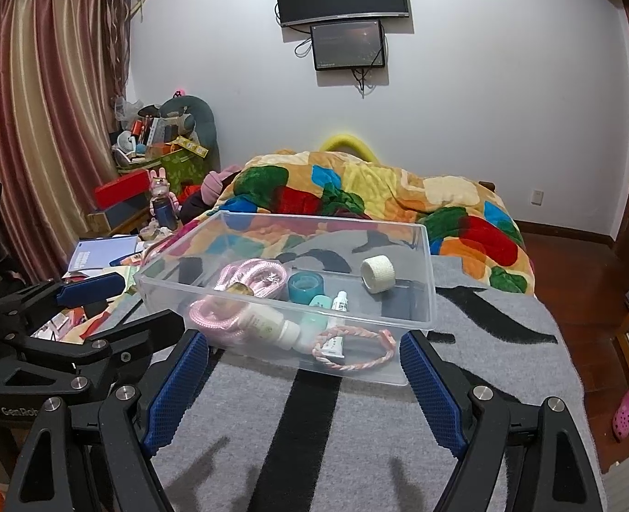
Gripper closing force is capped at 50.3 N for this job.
Q1. In this picture, how far from the camera is the spot at (202,128)? (in metres) Number only.
A1. 1.64

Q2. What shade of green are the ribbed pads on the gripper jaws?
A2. They're blue, not green.

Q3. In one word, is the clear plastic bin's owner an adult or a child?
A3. Unknown

Q4. The point located at (269,324) and the spot at (484,374): distance? (in metres) Number only.
A4. 0.19

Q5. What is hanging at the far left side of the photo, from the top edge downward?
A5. It is a striped curtain.

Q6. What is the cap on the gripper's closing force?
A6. 50.3 N

